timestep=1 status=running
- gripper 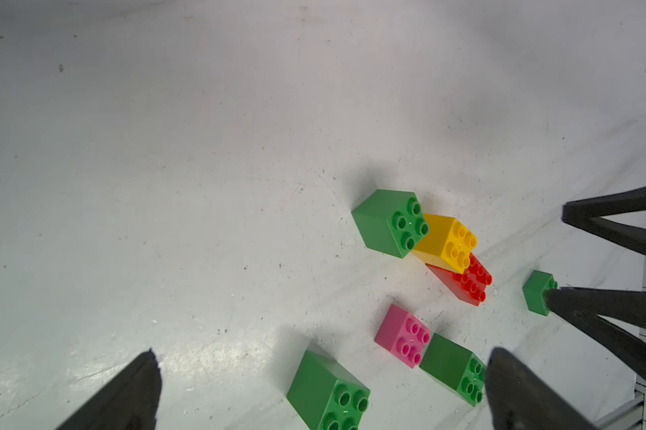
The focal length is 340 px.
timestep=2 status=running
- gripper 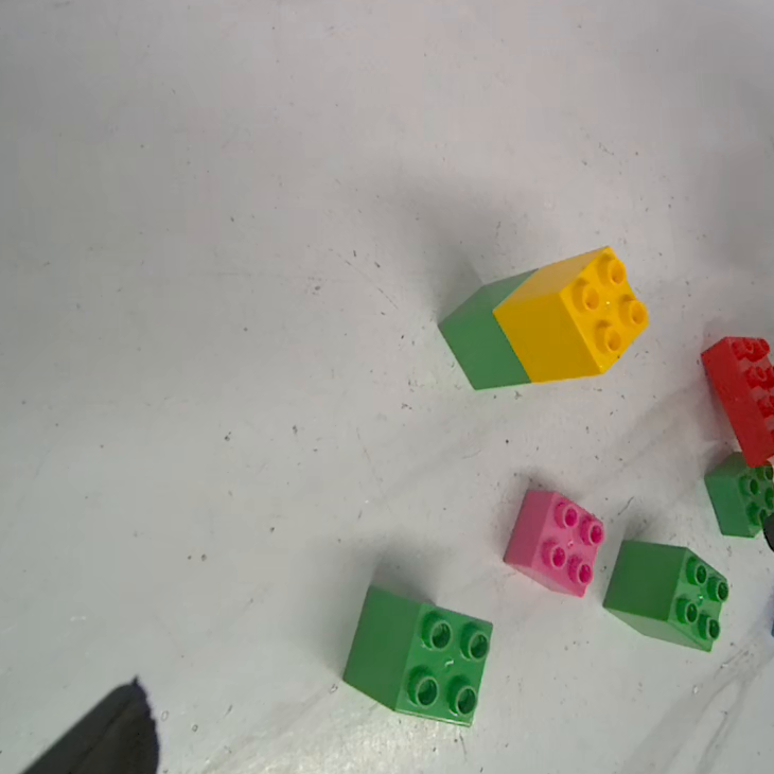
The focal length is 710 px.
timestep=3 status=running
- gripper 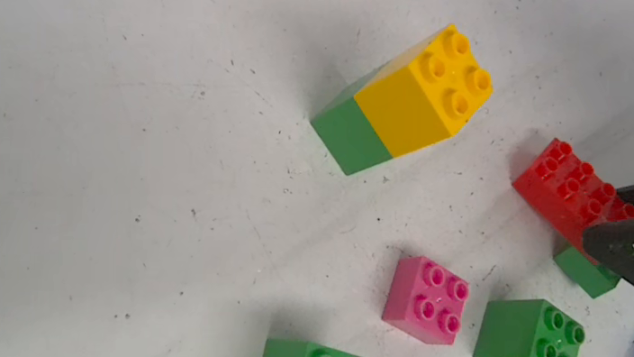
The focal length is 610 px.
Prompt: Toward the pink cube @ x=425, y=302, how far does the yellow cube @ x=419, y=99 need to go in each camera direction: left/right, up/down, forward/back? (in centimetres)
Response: right by 1.5 centimeters; down by 7.9 centimeters; forward by 5.4 centimeters

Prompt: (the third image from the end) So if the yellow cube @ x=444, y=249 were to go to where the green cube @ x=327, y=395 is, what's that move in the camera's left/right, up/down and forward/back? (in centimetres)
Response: left by 8.2 centimeters; down by 7.7 centimeters; back by 2.9 centimeters

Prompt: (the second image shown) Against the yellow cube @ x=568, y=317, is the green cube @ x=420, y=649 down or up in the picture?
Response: down

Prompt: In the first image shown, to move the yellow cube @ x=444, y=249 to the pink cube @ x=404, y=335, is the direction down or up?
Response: down

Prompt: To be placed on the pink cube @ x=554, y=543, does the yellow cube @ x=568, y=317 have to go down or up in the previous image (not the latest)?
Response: down

